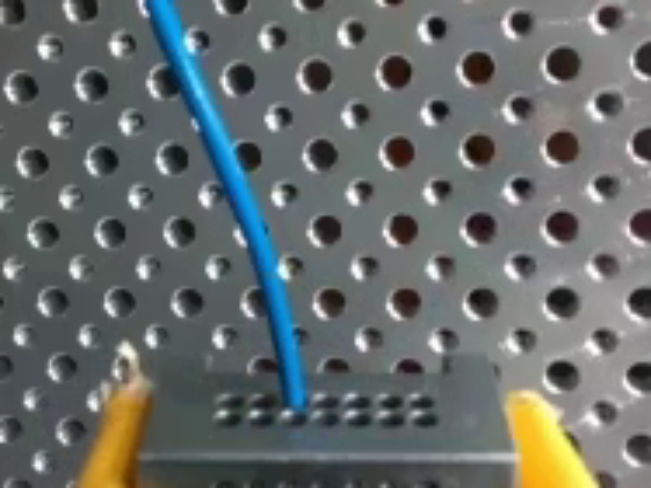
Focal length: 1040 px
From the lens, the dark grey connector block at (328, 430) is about 11.4 cm away.
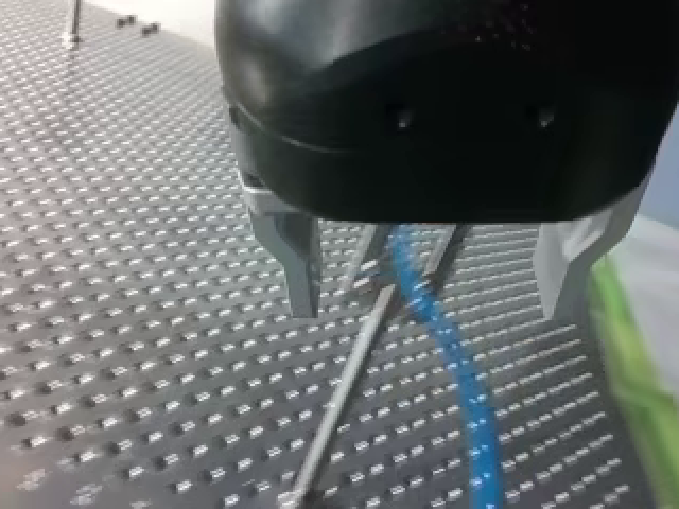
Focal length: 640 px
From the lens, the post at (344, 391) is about 24.0 cm away.
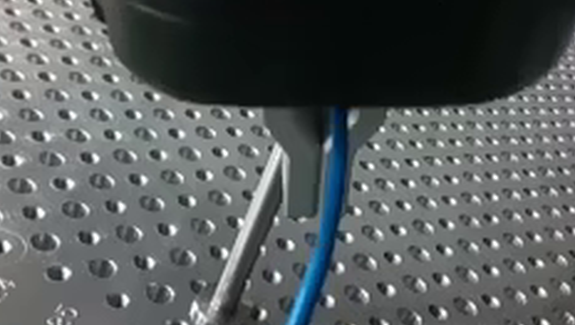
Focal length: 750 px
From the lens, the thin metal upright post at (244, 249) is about 21.4 cm away.
